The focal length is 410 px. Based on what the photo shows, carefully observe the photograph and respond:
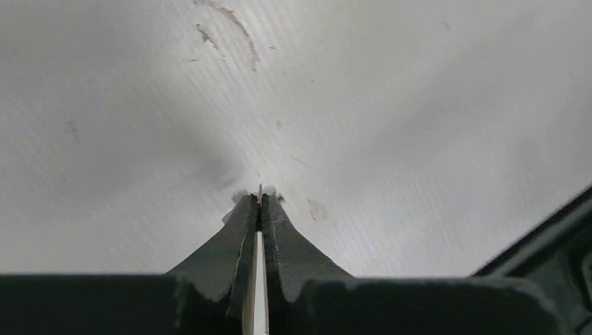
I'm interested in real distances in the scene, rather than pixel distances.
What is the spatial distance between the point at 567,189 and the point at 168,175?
0.918 feet

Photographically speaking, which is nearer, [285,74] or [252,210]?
[252,210]

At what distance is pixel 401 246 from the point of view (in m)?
0.27

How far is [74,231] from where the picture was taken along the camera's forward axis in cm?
19.5

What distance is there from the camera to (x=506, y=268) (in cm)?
30.9

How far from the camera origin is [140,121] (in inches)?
7.56

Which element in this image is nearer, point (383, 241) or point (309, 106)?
point (309, 106)

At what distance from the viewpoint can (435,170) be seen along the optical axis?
0.26m

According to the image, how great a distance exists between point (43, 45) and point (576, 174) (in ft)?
1.14

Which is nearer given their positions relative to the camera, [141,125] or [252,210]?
[252,210]

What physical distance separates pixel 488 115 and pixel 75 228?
0.814 ft

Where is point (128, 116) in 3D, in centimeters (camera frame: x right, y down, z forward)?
(-8.0, -2.5, 18.9)

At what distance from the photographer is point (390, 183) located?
9.89 inches

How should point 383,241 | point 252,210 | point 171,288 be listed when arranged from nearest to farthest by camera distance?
point 171,288
point 252,210
point 383,241

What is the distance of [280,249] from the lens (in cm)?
9.4

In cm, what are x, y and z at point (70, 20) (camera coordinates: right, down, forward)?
(-10.0, -6.5, 17.0)

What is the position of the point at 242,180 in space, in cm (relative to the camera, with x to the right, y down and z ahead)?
(-2.9, 0.7, 21.8)

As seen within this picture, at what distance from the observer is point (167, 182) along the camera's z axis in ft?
0.67

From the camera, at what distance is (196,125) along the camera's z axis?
202 millimetres

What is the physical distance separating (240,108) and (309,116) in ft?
0.12

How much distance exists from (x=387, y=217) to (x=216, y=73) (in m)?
0.14

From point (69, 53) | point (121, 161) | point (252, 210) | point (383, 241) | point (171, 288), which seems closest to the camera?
point (171, 288)

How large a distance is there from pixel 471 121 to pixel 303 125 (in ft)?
0.37
